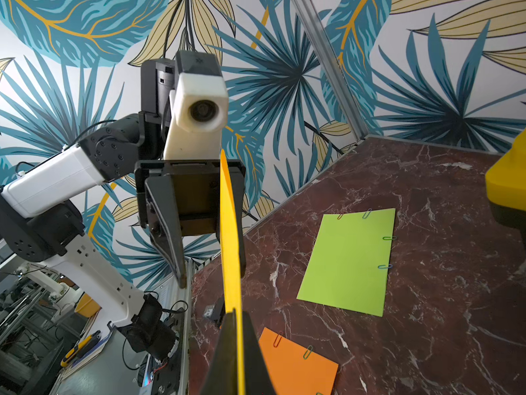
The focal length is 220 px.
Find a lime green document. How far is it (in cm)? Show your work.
Position in the image: (343, 281)
Endpoints: (313, 247), (388, 262)
Size in pixels = sqrt((388 - 313)^2 + (262 - 247)^2) = 76 px
Real size ≈ 14.5 cm
Distance from the camera = focal length * real size / size in pixels = 220 * 14.5 / 76 = 42.0 cm
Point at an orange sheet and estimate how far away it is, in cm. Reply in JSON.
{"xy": [301, 378], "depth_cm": 33.4}
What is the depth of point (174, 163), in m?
0.199
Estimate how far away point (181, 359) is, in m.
0.497
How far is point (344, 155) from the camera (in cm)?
71.3
